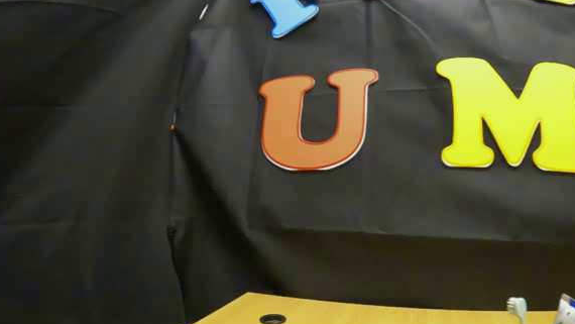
Input: What's the range from the camera to the surface at 440,11 in cm?
Output: Roughly 67.8 cm.
Input: What's the range from the camera to the surface at 222,187 in cm?
Output: Roughly 77.2 cm.
Input: What's the range from the camera to the surface at 560,100 in cm?
Output: Roughly 50.9 cm.
Input: What's the range from the camera to the surface at 513,214 in cm?
Output: Roughly 52.0 cm.
Input: What's the range from the camera to the surface at 443,235 in cm?
Output: Roughly 57.8 cm.
Input: What's the range from the camera to the surface at 416,294 in cm?
Output: Roughly 57.7 cm.
